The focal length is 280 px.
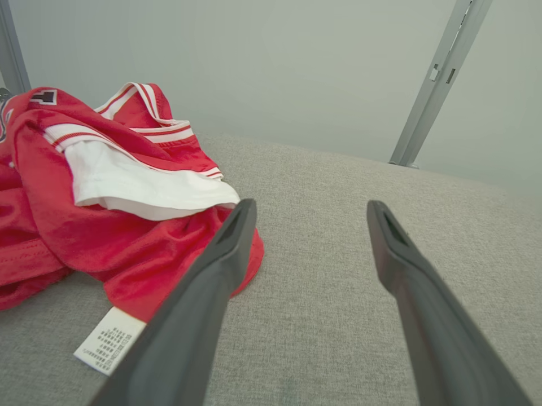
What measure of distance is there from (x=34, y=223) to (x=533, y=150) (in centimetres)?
100.8

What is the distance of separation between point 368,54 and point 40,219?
0.650m

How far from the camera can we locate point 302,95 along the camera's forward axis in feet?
2.176

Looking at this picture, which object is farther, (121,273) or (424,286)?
(121,273)

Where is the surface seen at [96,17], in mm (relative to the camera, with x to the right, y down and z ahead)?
(-385, -410, 612)

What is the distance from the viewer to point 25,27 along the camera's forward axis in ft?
2.093

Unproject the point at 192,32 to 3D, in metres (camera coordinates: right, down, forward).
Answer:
(-0.173, -0.378, 0.612)

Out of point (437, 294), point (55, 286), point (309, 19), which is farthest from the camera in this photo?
point (309, 19)

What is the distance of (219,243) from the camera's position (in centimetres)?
8.7

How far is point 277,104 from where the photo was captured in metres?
0.685

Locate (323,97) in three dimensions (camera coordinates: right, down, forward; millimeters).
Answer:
(128, -259, 660)

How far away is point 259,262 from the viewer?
8.69 inches

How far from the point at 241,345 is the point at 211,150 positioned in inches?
10.34

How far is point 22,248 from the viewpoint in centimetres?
16.7

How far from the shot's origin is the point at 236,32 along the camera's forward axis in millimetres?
600

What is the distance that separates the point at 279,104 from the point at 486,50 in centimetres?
49.1

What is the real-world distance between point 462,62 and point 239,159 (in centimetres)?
59.2

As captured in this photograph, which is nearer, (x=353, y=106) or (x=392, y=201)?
(x=392, y=201)

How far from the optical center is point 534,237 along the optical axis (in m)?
0.313

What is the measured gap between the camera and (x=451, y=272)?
24.7cm

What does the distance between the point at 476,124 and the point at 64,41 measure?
1025mm

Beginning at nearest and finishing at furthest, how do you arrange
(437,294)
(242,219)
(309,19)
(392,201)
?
(437,294) → (242,219) → (392,201) → (309,19)

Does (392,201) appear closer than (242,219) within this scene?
No
